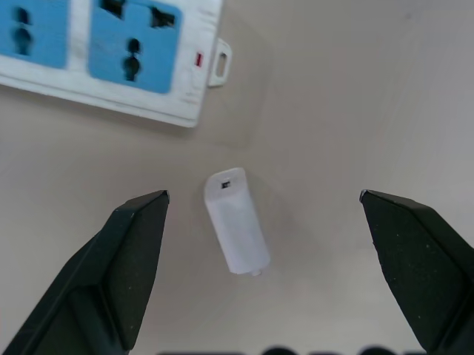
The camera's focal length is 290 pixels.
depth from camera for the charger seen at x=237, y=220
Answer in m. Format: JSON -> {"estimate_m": 0.161}
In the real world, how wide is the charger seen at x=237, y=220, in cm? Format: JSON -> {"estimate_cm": 2.5}
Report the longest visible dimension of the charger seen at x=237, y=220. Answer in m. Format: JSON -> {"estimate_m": 0.062}
